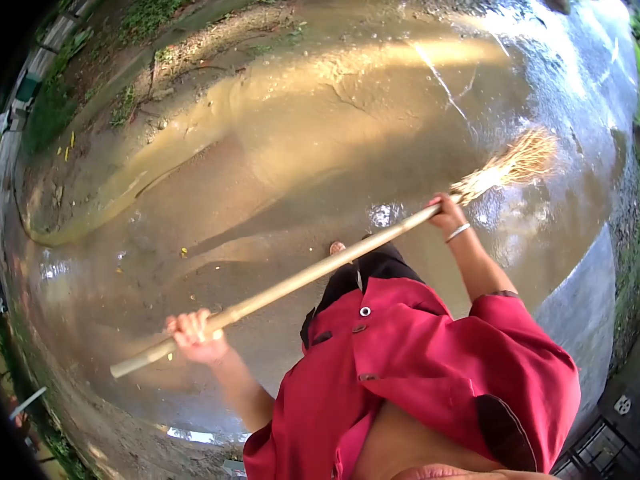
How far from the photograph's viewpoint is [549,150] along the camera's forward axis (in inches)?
30.12

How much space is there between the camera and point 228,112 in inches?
50.84

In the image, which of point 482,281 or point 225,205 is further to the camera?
point 225,205

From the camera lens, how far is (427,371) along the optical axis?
194 mm

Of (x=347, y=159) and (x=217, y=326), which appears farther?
(x=347, y=159)

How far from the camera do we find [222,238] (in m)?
1.367

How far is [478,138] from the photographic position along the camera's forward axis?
1.218 m

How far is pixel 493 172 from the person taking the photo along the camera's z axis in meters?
0.657

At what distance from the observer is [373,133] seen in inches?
49.11

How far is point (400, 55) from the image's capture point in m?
1.177

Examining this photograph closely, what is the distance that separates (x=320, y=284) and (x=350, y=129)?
2.853 feet

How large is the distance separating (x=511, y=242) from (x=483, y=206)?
325 mm

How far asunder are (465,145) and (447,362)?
1.442 m

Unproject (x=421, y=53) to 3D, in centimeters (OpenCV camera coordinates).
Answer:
(62.8, -125.3, 118.7)

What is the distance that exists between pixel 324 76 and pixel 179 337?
57.07 inches

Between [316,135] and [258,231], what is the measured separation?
605 mm

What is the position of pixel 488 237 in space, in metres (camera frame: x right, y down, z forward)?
(1.049, -0.022, 1.282)

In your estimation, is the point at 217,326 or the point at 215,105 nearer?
the point at 217,326

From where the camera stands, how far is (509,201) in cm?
123.0

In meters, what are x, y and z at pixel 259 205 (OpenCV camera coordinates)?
(-0.331, -0.189, 1.312)

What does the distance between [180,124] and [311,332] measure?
154.5cm
